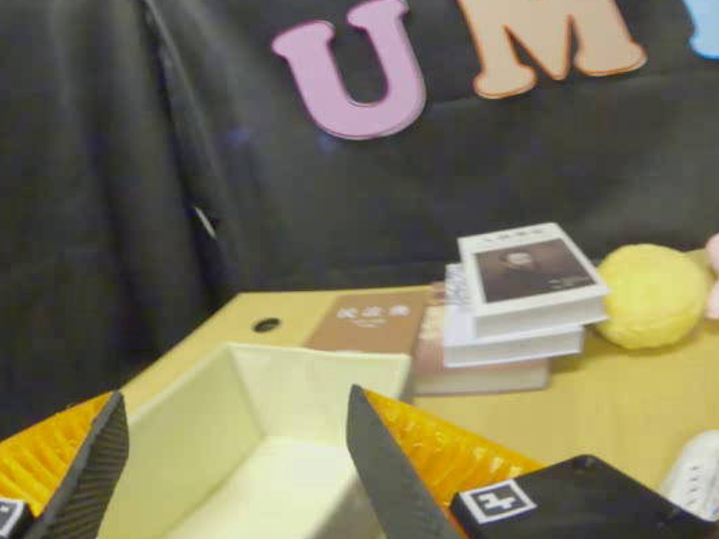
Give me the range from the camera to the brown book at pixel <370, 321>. I'd estimate 71 centimeters.
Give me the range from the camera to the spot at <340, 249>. I'd estimate 114 centimeters.
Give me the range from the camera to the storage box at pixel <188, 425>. I'd estimate 38 centimeters.
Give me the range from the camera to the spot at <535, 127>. I'd estimate 86 centimeters.
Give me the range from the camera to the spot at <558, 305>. I'd estimate 50 centimeters.
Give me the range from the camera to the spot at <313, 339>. I'd estimate 70 centimeters.
